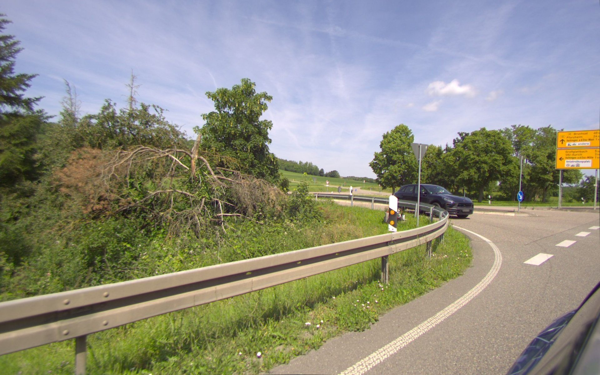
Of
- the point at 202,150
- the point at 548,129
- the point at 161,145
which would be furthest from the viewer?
the point at 548,129

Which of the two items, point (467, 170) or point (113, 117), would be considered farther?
point (467, 170)

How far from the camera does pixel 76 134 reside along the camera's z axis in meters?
12.4

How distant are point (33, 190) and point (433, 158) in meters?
64.6

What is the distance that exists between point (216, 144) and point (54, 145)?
23.9 ft

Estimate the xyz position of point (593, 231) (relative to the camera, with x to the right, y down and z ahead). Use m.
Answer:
(10.50, 1.60, 10.96)

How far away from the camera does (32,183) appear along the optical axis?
15145 mm

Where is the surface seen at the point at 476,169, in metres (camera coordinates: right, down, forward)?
(24.88, -1.89, 42.69)

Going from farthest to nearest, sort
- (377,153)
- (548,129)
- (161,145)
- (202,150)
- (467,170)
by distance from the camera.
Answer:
(548,129) > (377,153) > (467,170) > (202,150) > (161,145)

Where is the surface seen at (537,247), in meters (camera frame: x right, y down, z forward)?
(6.00, 1.52, 7.71)

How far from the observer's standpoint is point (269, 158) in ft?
59.2

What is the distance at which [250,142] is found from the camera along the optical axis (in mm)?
17078

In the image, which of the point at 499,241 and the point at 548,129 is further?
the point at 548,129

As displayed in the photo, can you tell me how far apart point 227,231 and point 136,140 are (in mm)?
7037

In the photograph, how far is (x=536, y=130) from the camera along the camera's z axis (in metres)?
64.1

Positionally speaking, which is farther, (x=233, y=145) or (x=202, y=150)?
(x=233, y=145)

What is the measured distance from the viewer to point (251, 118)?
17.7m

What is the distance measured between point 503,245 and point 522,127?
71792 millimetres

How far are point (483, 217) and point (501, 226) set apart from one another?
3896mm

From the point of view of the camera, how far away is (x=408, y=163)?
55.5 metres

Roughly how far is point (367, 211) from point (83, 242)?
12731 millimetres

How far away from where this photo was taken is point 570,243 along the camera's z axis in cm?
829

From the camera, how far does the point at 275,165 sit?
58.1 feet
